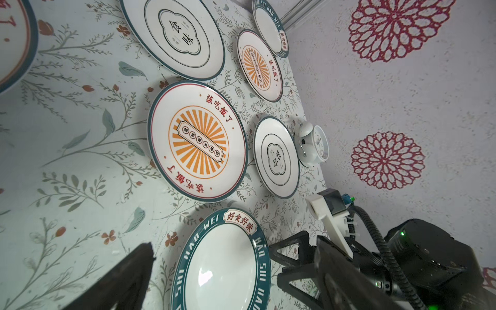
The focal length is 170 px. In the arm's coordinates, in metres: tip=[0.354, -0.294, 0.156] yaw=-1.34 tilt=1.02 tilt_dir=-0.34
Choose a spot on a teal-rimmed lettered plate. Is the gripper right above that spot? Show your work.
Teal-rimmed lettered plate: pixel (223, 269)
Where the gripper would land: (144, 234)
Gap right in the image: about 0.121 m
Gap up in the image: about -0.053 m
Image right, in the arm's axes = (cos(yaw), sin(yaw)) = (cos(-1.34), sin(-1.34)) = (0.229, -0.973)
Image up, in the arm's axes = (-sin(yaw), cos(yaw)) = (0.973, 0.229)
Move = gap right * image right + gap up * image up = 0.121 * (0.229, -0.973) + (-0.053) * (0.973, 0.229) = (-0.024, -0.130) m
New position = tip + move = (0.354, -0.294) + (-0.024, -0.130) = (0.330, -0.424) m
Distance to move = sqrt((-0.024)^2 + (-0.130)^2) = 0.132 m
Lined up (within 0.02 m)? 0.132 >= 0.02, so no
